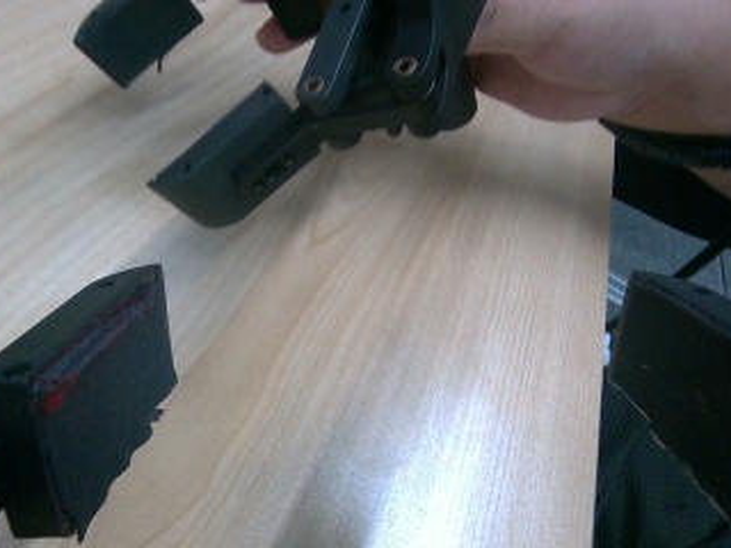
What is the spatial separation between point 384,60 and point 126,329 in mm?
94

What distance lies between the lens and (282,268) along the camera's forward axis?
0.186m

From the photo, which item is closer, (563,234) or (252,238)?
(252,238)

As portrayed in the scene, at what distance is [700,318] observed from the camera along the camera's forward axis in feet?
0.248

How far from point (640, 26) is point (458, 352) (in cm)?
12.9

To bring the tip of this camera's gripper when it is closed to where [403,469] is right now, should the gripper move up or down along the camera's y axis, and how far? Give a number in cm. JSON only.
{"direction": "down", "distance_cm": 5.3}

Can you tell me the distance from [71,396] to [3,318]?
0.349 ft

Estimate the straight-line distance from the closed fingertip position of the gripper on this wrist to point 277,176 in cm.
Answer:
5.0

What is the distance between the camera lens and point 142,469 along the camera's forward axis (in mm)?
131

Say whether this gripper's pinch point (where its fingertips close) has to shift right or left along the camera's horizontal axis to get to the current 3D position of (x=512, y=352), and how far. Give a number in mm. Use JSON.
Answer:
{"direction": "right", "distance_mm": 53}

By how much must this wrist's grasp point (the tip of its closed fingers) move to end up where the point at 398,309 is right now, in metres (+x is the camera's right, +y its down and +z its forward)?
(0.008, 0.006, 0.079)

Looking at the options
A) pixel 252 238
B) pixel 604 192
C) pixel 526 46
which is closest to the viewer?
pixel 526 46

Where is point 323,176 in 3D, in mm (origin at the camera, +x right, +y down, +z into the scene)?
(-19, -44, 225)

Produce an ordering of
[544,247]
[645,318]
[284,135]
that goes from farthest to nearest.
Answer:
[544,247] > [284,135] > [645,318]

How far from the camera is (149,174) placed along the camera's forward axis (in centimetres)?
19.3

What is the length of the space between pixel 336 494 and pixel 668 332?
0.100 m

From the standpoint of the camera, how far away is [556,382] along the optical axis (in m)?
0.196

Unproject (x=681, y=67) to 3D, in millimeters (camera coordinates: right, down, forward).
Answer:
(115, -75, 184)

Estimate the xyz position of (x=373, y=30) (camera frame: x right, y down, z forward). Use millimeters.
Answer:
(2, -65, 133)

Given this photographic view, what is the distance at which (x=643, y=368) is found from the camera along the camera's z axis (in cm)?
8.7

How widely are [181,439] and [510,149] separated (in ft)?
0.773

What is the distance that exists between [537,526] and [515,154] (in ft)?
0.656

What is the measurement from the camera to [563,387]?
0.196 m

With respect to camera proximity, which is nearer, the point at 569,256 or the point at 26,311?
the point at 26,311

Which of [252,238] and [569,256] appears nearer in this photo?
[252,238]

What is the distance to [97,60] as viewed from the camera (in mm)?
173

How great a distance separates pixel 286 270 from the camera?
187mm
